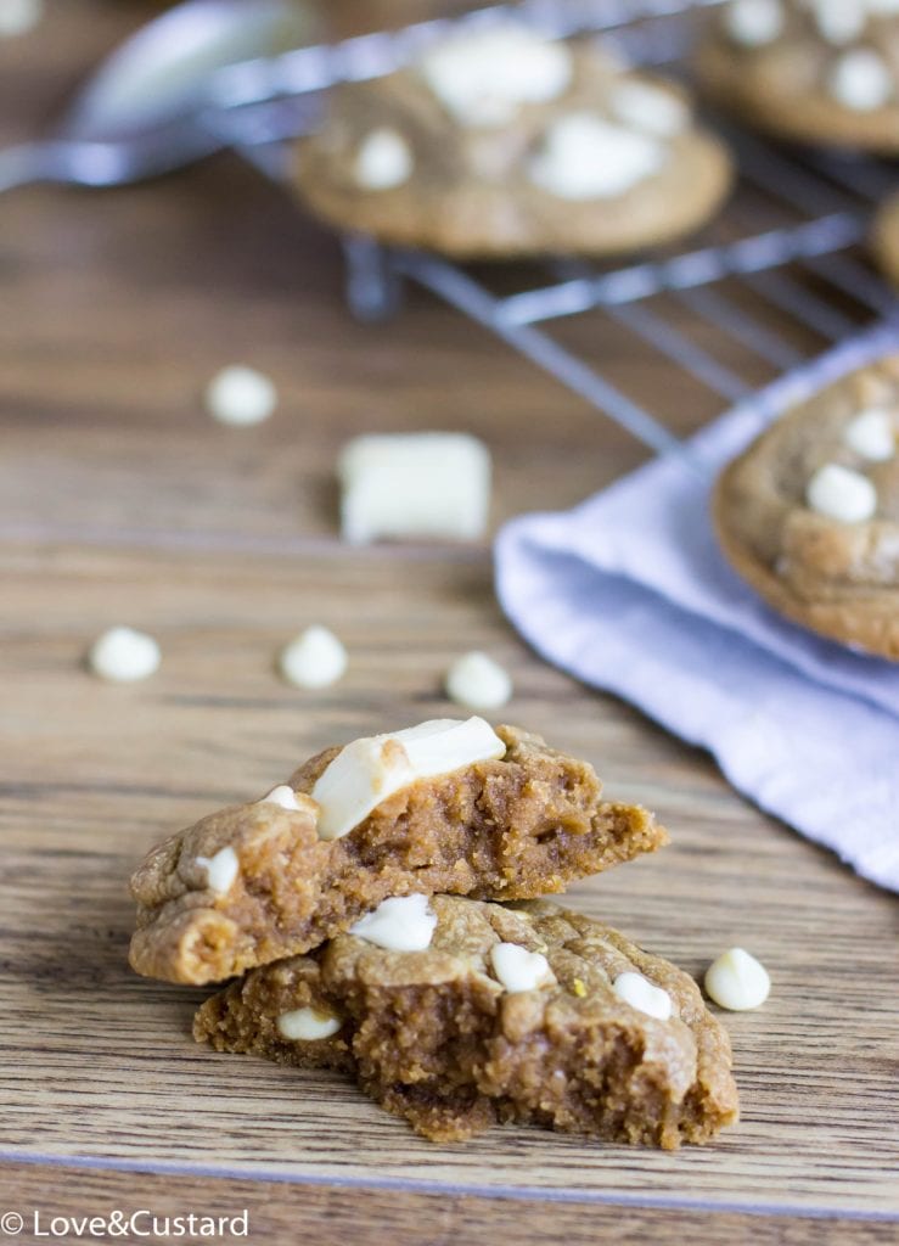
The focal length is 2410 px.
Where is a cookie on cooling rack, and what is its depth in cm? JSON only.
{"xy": [513, 152], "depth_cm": 47.8}
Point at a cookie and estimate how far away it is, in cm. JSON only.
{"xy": [496, 1027], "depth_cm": 31.7}
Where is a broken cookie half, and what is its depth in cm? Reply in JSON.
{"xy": [377, 845], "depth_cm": 32.8}
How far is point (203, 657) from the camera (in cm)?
41.9
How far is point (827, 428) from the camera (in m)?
0.412
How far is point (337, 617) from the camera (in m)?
0.429
